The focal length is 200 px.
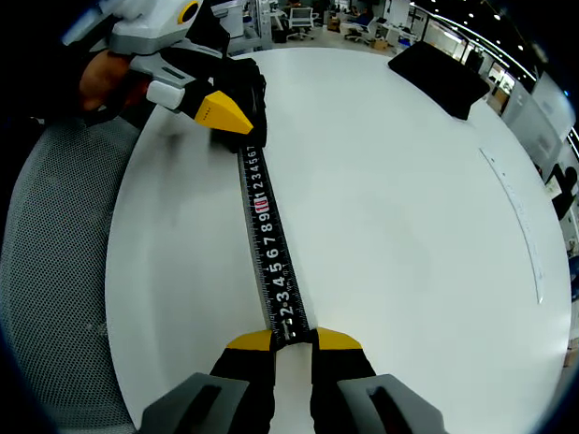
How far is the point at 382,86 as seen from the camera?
26.3 centimetres

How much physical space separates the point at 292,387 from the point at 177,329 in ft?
0.316

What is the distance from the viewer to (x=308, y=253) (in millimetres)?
143

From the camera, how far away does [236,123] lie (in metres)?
0.155

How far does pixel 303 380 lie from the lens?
101 mm

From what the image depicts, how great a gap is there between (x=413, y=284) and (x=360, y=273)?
0.049 metres

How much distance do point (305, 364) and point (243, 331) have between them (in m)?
0.049

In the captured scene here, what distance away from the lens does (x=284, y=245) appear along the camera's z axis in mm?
129

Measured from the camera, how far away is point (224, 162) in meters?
0.192

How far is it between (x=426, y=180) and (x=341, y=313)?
0.535 ft

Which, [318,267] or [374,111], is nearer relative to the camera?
[318,267]

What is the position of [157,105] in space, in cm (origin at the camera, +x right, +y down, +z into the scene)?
(-26.6, -23.2, 28.8)

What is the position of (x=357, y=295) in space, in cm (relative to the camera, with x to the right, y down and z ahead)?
(4.9, 5.6, 12.8)

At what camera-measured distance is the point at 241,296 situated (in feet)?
0.431

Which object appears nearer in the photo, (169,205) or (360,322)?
(360,322)

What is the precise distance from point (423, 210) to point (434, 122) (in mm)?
195

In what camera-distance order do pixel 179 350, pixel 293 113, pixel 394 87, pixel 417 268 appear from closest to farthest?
1. pixel 179 350
2. pixel 417 268
3. pixel 293 113
4. pixel 394 87

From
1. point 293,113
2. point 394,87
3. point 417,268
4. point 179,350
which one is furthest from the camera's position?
point 394,87

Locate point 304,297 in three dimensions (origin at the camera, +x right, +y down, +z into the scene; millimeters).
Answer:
(10, 56, 129)

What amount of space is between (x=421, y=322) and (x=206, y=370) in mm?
171

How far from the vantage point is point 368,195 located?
0.164 metres

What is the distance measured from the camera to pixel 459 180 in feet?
0.580

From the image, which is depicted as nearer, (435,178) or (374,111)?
(435,178)
